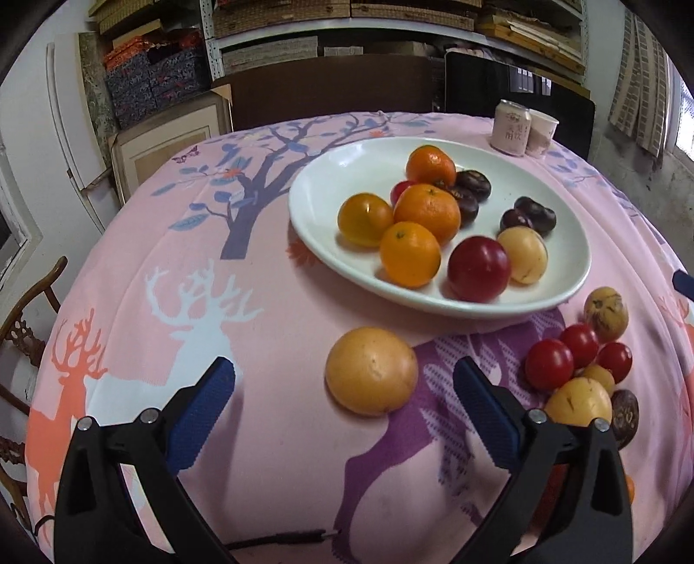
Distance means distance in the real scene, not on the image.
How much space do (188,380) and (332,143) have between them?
0.354 m

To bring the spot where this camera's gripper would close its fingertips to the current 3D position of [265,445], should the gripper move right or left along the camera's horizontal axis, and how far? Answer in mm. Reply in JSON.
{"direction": "left", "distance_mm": 38}

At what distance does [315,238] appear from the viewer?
0.156 m

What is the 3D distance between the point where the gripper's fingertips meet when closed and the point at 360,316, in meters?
0.035

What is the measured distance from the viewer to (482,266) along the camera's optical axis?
0.126m

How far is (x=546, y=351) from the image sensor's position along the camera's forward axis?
107 millimetres

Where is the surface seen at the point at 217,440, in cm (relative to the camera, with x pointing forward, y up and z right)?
(11.0, -8.0, -6.5)

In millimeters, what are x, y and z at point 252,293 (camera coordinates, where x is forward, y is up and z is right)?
(174, -5, -62)

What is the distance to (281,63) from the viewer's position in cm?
74.3

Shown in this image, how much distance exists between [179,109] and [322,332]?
117.1 centimetres

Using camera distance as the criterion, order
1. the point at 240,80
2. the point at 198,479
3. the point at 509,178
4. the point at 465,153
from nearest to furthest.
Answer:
the point at 198,479
the point at 509,178
the point at 465,153
the point at 240,80

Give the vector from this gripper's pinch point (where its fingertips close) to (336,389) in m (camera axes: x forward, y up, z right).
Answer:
(-0.019, -0.011, -0.003)

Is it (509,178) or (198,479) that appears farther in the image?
(509,178)

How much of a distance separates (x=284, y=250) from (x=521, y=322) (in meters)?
0.178

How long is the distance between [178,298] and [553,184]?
0.470 m

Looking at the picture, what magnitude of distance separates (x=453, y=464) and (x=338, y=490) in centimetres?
5.5

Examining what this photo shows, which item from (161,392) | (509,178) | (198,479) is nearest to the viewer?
(198,479)

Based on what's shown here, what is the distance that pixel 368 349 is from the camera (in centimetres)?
11.1

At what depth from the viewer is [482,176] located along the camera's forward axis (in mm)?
217

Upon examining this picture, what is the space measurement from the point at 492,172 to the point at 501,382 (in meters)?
0.235

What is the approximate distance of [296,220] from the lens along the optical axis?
0.166m

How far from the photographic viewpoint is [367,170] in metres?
0.257

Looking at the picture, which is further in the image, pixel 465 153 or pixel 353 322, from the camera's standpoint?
pixel 465 153

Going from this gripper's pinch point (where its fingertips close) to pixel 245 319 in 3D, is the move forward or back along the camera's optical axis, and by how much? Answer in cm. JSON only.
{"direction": "forward", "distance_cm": 3.0}

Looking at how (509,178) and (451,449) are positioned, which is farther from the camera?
(509,178)

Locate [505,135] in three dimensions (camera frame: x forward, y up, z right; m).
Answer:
(0.323, 0.245, 0.265)

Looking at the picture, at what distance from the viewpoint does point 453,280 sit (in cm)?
13.8
